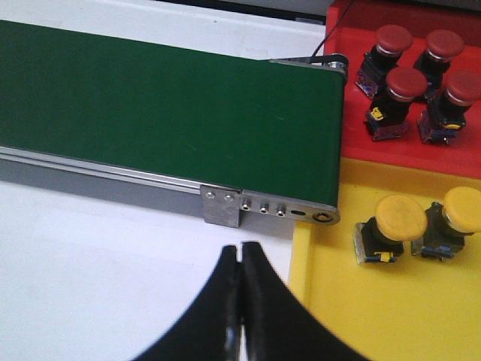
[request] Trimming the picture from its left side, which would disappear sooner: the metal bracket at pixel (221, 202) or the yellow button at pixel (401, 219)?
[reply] the metal bracket
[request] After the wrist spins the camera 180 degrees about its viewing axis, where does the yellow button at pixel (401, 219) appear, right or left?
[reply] left
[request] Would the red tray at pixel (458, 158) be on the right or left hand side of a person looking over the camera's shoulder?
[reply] right
